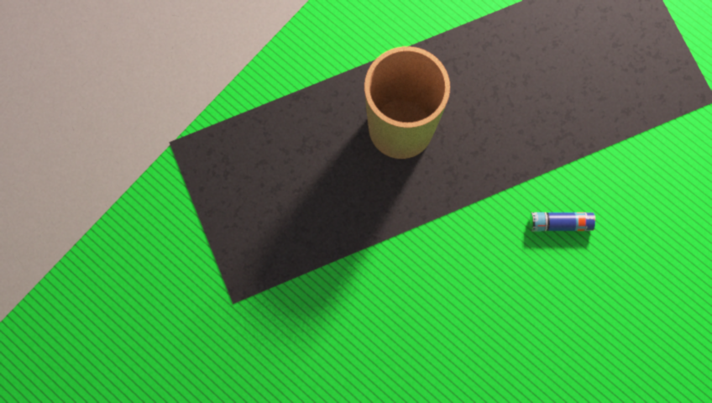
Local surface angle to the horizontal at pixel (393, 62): 88°
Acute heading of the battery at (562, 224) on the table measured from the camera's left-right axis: 0°
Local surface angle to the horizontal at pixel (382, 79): 88°
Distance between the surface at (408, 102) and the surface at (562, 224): 22.7 centimeters
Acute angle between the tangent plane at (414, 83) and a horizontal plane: 87°
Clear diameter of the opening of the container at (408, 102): 7.7 centimeters
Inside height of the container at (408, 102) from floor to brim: 13.8 centimeters
